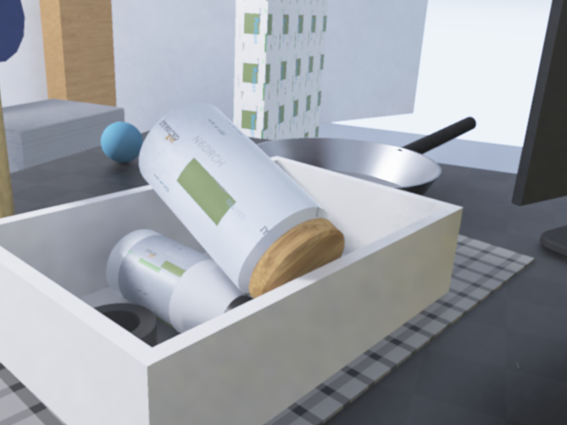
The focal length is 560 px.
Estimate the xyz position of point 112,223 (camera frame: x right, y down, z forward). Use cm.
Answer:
(-13.0, 0.8, 43.1)

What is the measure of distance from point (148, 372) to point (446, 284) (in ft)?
0.98

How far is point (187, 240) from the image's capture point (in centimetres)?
49.4

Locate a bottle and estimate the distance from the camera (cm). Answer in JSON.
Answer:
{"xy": [171, 280], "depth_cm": 36.4}

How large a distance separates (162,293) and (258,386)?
10.2cm

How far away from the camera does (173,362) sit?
24.4 centimetres

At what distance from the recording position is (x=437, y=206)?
0.45 metres

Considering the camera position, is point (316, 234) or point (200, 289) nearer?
point (316, 234)

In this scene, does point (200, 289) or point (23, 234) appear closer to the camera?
point (200, 289)

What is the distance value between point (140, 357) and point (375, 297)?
0.596 feet

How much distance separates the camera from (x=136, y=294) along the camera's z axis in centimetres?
38.5

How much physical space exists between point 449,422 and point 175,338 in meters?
0.17

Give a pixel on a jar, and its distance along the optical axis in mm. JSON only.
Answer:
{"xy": [236, 200], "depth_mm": 333}

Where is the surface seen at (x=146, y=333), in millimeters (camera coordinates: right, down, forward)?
(-85, 75, 350)

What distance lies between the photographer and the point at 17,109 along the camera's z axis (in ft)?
7.48

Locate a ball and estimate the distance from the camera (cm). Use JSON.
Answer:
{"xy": [121, 141], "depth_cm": 76.6}

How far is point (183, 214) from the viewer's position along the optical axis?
36.0 centimetres

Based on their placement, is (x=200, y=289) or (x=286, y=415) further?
(x=200, y=289)

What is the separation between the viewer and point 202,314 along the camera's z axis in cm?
35.1

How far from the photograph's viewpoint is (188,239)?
495 millimetres
